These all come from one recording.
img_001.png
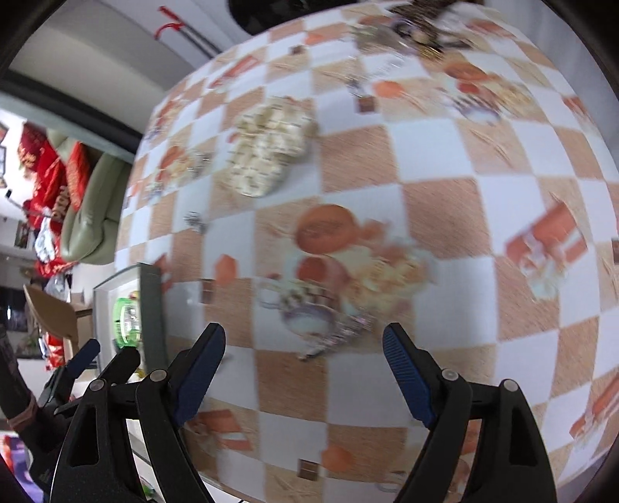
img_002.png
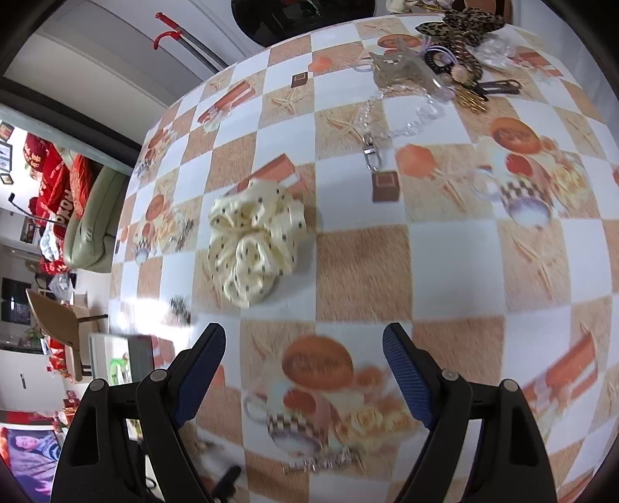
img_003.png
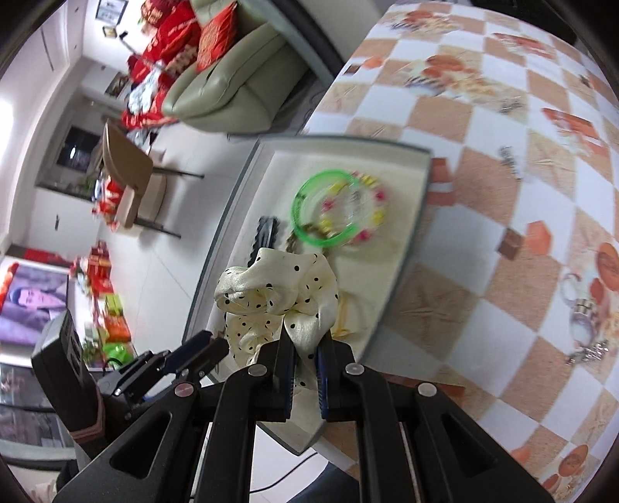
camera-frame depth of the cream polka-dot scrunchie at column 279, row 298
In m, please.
0.111 m.
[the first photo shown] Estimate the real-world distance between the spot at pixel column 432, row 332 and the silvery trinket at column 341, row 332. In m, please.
0.068 m.
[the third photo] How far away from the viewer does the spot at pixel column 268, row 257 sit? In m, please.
0.119 m.
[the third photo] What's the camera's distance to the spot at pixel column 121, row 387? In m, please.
0.144 m.
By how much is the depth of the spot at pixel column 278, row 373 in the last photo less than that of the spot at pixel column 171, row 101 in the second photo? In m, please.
0.545 m.
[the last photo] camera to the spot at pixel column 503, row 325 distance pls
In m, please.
0.136 m.
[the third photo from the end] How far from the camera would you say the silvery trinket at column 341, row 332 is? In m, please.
0.172 m.
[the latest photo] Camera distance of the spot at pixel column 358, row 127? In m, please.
0.236 m.
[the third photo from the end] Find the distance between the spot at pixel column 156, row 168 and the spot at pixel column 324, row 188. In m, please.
0.313 m.
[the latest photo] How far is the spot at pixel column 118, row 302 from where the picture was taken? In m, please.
2.196 m.
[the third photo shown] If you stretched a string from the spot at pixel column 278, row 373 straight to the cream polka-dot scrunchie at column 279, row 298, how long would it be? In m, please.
0.039 m.
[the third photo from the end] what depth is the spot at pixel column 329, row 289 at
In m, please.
0.180 m.
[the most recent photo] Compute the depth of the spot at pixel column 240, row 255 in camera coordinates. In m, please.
0.290 m.
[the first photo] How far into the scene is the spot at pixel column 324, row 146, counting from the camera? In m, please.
0.201 m.
